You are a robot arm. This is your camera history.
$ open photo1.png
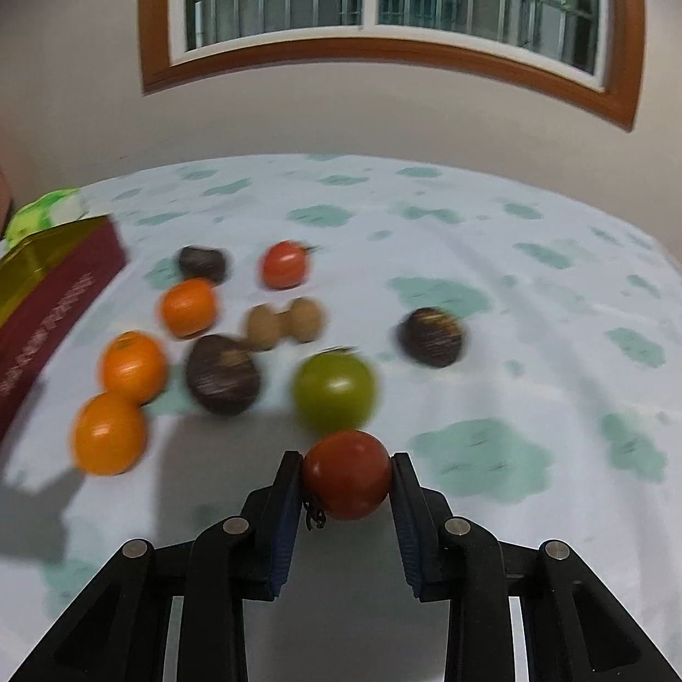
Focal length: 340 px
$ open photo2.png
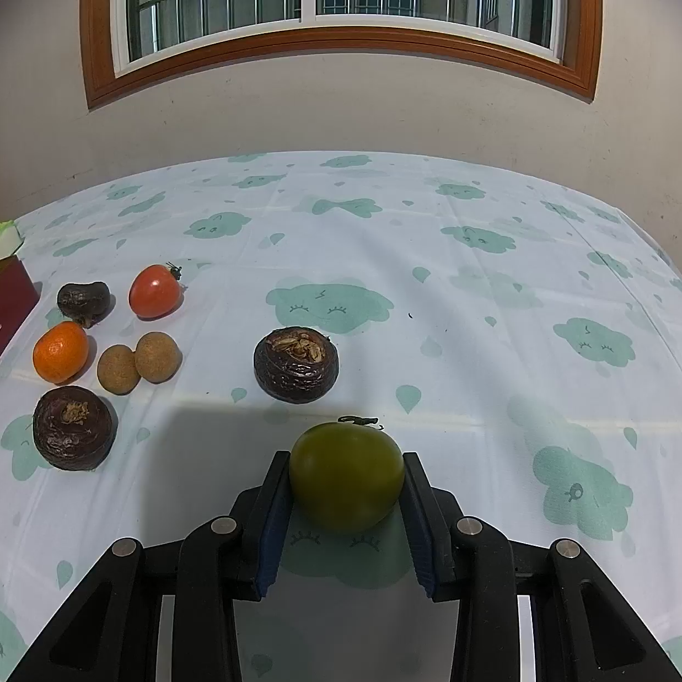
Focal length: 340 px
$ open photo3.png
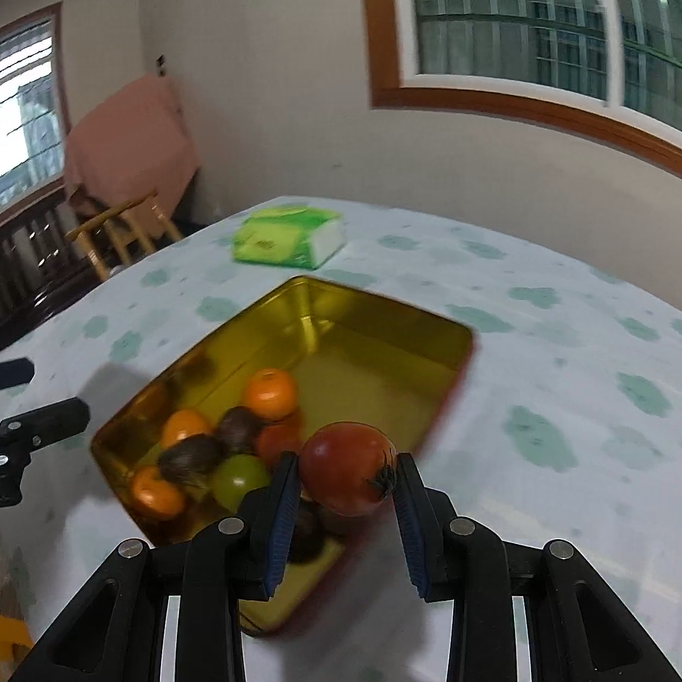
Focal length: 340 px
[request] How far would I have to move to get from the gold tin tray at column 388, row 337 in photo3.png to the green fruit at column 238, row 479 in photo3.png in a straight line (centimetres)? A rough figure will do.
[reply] ~18 centimetres
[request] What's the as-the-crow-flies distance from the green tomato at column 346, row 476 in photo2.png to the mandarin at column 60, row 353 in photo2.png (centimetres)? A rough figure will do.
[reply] Roughly 17 centimetres in a straight line.
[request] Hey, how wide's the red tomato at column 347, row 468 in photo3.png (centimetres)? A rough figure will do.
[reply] Something like 3 centimetres.
